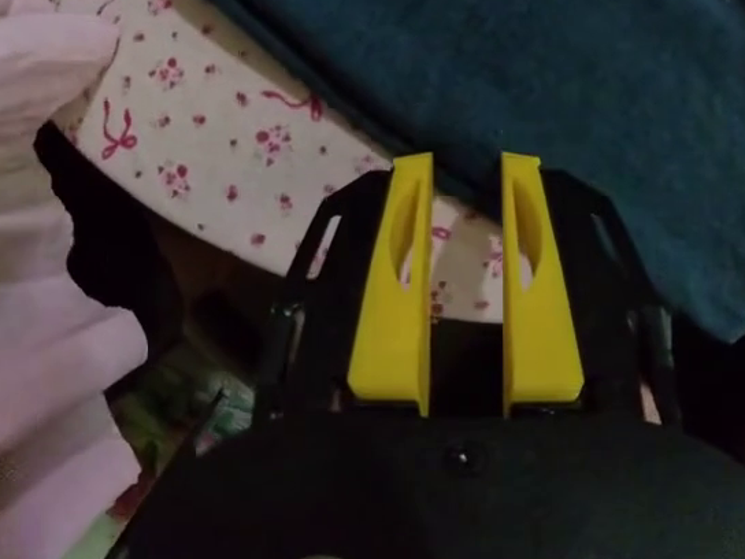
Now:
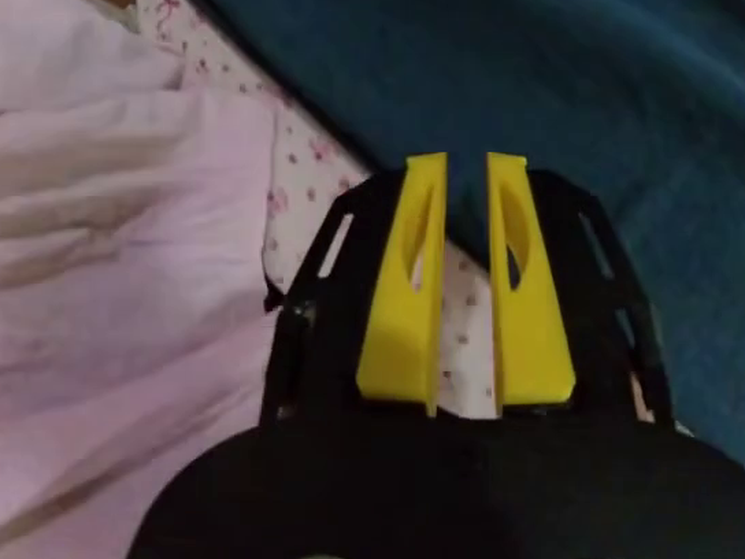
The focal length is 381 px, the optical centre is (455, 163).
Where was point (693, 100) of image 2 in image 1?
out of view
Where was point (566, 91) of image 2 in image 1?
out of view
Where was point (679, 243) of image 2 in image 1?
out of view
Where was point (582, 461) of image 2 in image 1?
on the gripper
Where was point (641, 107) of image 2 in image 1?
out of view
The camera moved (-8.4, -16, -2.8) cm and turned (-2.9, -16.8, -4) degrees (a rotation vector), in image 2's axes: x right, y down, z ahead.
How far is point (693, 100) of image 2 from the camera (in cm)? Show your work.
In image 1: out of view, so can't triangulate
Depth ≈ 21.4 cm
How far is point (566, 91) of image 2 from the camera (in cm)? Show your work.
In image 1: out of view, so can't triangulate
Depth ≈ 22.4 cm
